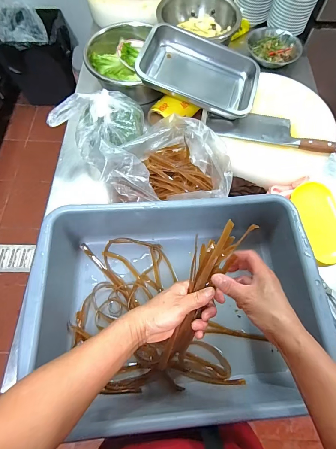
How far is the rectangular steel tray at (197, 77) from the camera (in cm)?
71.3
